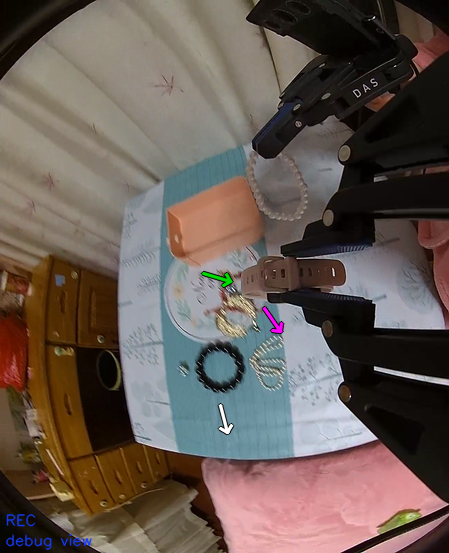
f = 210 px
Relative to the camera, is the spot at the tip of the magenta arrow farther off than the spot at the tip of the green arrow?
Nope
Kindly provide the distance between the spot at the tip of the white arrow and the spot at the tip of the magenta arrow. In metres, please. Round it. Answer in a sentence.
The actual distance between the spot at the tip of the white arrow and the spot at the tip of the magenta arrow is close to 0.21 m.
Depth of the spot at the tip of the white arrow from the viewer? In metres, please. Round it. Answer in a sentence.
The z-distance from the camera to the spot at the tip of the white arrow is 0.30 m.
